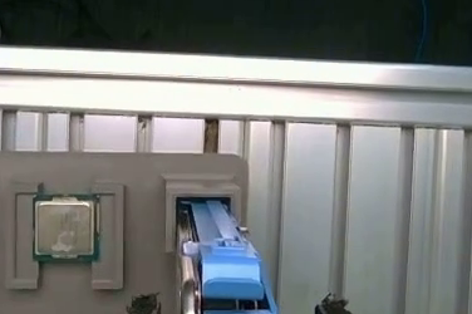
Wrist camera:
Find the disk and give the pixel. No disk in this image.
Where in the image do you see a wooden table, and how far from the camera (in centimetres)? Not visible.
